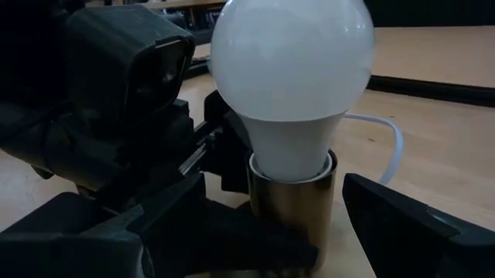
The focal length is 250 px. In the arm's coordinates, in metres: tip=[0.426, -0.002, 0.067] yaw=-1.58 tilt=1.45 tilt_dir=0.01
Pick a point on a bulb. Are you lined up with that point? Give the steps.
Bulb: pixel (292, 46)
Spot straight below the gripper: (273, 182)
Offset right in the image ~ 0.011 m
Offset up in the image ~ -0.006 m, ignoring height (the point only appears above the landing spot because of the viewpoint)
Image right, in the arm's axes = (cos(yaw), sin(yaw)) = (cos(-1.58), sin(-1.58)) = (-0.009, -1.000)
Image up, in the arm's axes = (-sin(yaw), cos(yaw)) = (1.000, -0.009)
Move = offset right * image right + offset up * image up = 0.011 * (-0.009, -1.000) + (-0.006) * (1.000, -0.009) = (-0.006, -0.011) m
Target = tip + move = (0.426, -0.002) + (-0.006, -0.011) = (0.420, -0.013) m
Distance to move = sqrt((-0.006)**2 + (-0.011)**2) = 0.013 m
Lined up (within 0.02 m)? 0.013 < 0.02, so yes
